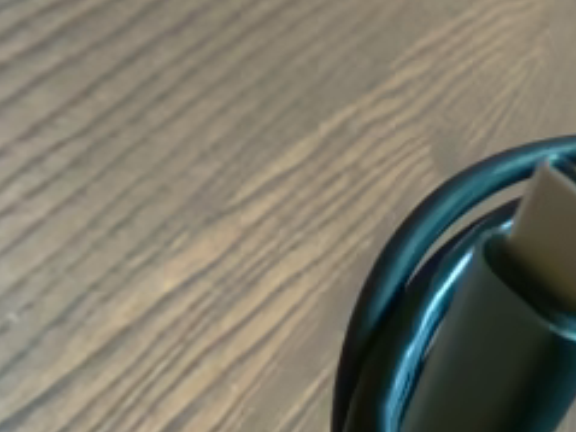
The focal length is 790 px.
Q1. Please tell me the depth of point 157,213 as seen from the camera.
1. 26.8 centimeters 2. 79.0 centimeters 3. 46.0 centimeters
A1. 1. 26.8 centimeters

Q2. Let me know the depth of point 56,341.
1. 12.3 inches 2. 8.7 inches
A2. 2. 8.7 inches

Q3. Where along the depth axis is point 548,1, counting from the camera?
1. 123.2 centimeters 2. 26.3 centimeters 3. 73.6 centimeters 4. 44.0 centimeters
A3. 3. 73.6 centimeters

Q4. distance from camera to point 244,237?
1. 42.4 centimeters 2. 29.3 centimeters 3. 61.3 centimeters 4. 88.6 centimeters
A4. 2. 29.3 centimeters

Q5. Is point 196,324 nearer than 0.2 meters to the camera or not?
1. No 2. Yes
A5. 1. No

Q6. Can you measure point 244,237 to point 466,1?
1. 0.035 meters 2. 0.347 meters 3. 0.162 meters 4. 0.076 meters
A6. 2. 0.347 meters

